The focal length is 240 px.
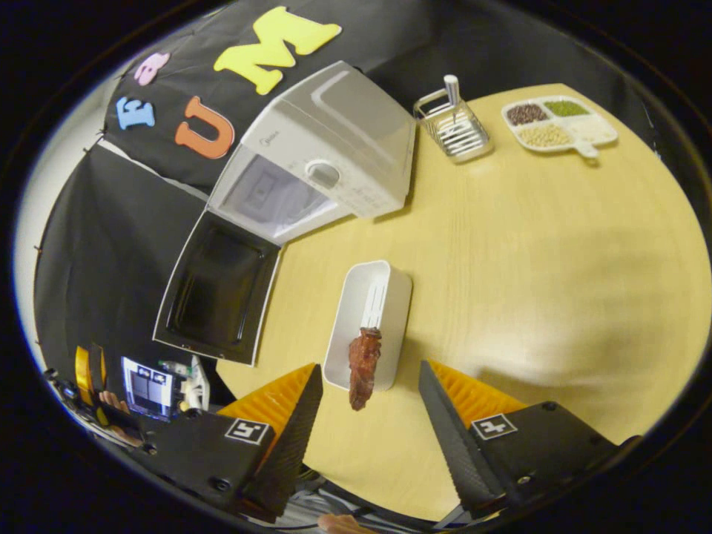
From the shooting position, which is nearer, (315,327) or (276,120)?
(276,120)

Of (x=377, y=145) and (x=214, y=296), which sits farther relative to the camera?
(x=214, y=296)

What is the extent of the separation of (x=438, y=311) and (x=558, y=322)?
0.411ft

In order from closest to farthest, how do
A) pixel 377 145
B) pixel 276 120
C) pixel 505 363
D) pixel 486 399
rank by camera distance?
pixel 486 399 → pixel 505 363 → pixel 276 120 → pixel 377 145

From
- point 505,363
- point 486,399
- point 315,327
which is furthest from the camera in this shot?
point 315,327

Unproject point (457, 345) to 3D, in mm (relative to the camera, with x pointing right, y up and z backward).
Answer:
(97, -85, -202)

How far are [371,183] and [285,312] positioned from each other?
1.114 feet

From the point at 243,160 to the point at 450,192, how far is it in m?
0.317

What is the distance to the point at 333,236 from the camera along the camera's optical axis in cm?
46.2

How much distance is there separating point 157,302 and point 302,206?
111.8cm

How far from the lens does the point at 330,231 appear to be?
48.4cm

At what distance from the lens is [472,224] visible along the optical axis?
0.248m

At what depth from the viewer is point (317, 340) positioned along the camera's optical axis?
0.357m

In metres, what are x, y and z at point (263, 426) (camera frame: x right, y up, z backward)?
(-0.034, -0.065, -0.063)

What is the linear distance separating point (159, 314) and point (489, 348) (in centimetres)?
56.3

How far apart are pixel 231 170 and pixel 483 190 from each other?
0.393m

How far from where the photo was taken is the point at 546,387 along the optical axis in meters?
0.120

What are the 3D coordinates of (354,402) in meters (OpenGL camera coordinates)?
(-0.001, -0.104, -0.138)

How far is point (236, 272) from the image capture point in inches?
20.94

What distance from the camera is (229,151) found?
27.74 inches

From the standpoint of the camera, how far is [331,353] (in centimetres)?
25.6

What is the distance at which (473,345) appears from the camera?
0.190m

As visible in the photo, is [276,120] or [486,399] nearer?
[486,399]
